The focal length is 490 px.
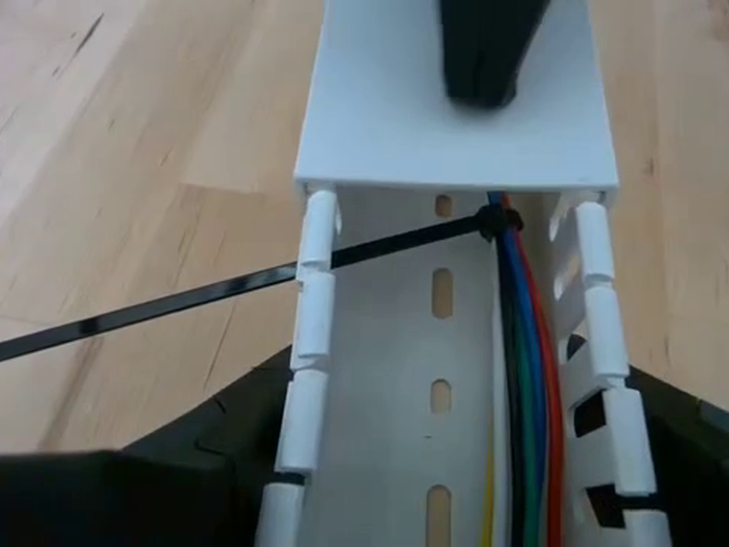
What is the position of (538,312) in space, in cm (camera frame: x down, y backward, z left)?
(0.9, -11.3, -4.1)

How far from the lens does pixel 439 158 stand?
9.4cm

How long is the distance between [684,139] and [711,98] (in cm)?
2.3

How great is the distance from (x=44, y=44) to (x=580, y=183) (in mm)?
205

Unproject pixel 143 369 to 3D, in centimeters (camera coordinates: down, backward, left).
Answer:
(2.6, -13.6, 5.9)

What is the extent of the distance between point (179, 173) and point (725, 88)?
182 mm

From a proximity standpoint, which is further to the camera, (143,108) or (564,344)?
(143,108)

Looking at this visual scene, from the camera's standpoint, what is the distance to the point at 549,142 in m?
0.094

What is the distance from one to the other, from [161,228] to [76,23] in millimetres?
111

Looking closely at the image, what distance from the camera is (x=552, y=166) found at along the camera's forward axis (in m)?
0.091

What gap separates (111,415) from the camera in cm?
13.3

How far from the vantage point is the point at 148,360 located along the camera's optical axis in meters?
0.136

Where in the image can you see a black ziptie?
(184, 304)

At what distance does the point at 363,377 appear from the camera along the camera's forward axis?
12.0 centimetres

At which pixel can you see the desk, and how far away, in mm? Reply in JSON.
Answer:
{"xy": [91, 105], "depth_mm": 177}

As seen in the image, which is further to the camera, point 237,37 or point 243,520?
point 237,37

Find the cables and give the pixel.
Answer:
(527, 379)

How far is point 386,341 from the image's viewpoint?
0.124m

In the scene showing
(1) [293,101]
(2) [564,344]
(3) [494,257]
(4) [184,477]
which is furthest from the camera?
(1) [293,101]

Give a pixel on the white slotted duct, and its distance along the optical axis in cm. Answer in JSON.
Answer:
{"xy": [441, 379], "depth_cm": 11.9}

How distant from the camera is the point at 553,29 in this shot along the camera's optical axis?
106 millimetres
